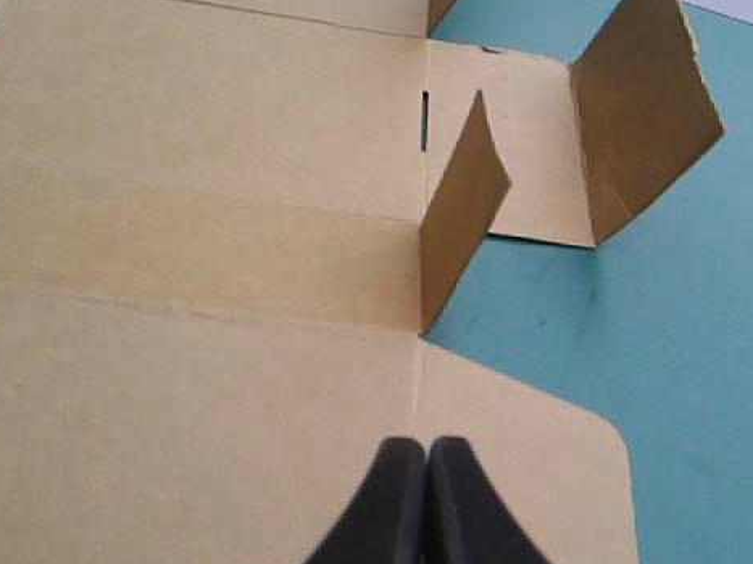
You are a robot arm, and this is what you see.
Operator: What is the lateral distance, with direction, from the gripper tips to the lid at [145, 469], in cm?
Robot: 11.3 left
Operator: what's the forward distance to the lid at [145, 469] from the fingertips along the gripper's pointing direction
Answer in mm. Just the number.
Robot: 178
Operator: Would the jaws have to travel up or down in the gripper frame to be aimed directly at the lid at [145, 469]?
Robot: down
